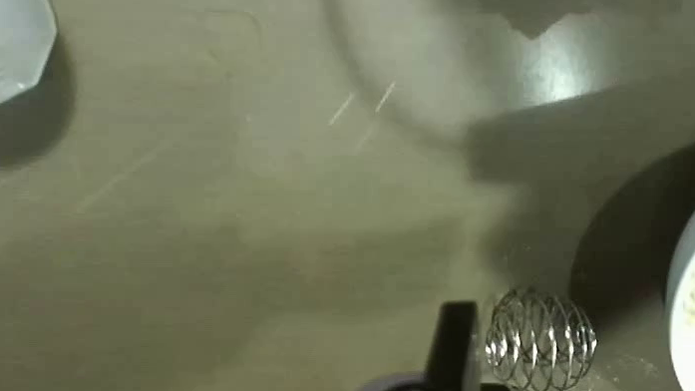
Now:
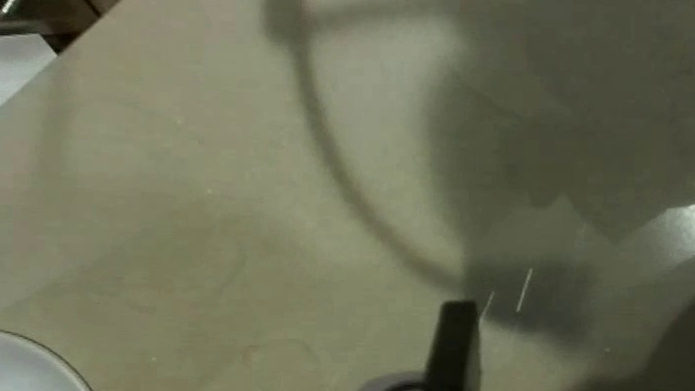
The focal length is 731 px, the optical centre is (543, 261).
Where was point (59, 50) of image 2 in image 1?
out of view
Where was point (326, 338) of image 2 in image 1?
[271, 19]
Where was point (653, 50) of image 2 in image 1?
out of view
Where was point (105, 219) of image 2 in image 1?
out of view
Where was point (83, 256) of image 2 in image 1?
out of view
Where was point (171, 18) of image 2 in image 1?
out of view
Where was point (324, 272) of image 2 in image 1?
out of view
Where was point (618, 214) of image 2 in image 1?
out of view
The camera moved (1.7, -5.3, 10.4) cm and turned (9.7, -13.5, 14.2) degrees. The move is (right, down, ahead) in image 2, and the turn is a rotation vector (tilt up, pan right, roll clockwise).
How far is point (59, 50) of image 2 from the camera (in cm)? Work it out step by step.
Same point in image 1: out of view, so can't triangulate
Estimated depth: about 110.8 cm
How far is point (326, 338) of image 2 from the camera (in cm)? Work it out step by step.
Same point in image 1: (271, 19)
Lens distortion: small
With the camera's turn undone = (271, 19) rotated by (-9.7, 13.5, -14.2) degrees = (428, 206)
Parallax in y = 206 - 338 = -132 px
Pixels from centre = 206 - 261 = -55 px
Depth = (focal length * move down - pixels from centre * move ahead) / parallax = (731 * (-5.3) - (-55) * 10.4) / (-132) = (-3874.3 - (-572)) / (-132) = -3302.3 / (-132) = 25.0 cm
